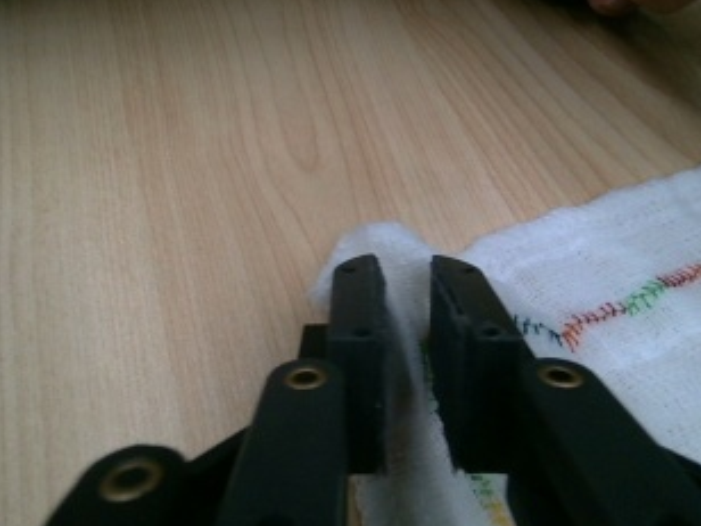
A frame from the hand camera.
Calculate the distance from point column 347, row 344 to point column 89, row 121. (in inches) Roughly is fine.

It comes to 4in.

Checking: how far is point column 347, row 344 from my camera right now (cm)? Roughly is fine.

The camera is 7cm from point column 347, row 344.

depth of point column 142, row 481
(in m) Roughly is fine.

Somewhere near 0.06m.

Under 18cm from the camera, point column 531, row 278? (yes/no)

yes

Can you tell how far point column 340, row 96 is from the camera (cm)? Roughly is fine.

I'd say 15cm.

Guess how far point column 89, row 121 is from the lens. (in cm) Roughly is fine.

It's about 13cm away.

